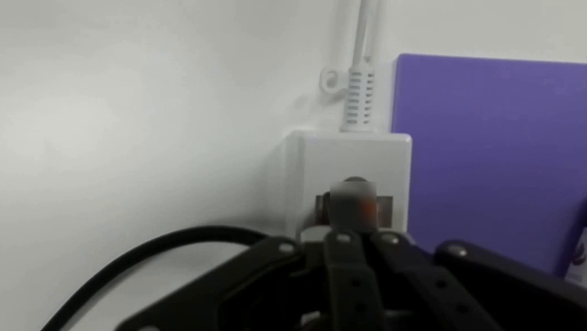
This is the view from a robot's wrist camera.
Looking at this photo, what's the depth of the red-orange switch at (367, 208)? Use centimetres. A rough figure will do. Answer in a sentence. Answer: The estimated depth of the red-orange switch at (367, 208) from the camera is 16 cm.
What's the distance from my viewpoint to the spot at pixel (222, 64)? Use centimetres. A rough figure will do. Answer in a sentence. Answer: From where the picture was taken, the spot at pixel (222, 64) is about 19 cm away.
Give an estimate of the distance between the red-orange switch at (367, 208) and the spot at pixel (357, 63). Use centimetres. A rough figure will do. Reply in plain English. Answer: Straight-line distance, the red-orange switch at (367, 208) to the spot at pixel (357, 63): 8 cm.
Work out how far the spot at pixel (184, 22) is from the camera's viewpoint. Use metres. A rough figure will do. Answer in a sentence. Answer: In camera coordinates, the spot at pixel (184, 22) has a depth of 0.19 m.
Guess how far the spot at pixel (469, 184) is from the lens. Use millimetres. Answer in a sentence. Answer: The spot at pixel (469, 184) has a depth from the camera of 220 mm.
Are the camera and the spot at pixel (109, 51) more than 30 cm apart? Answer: No.
